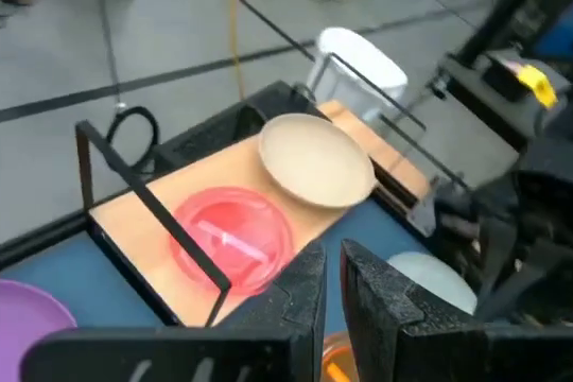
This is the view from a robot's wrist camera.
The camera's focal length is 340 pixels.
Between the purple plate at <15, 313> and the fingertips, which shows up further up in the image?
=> The fingertips
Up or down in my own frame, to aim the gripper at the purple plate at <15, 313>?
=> Down
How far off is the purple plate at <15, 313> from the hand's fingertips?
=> Approximately 39.0 centimeters
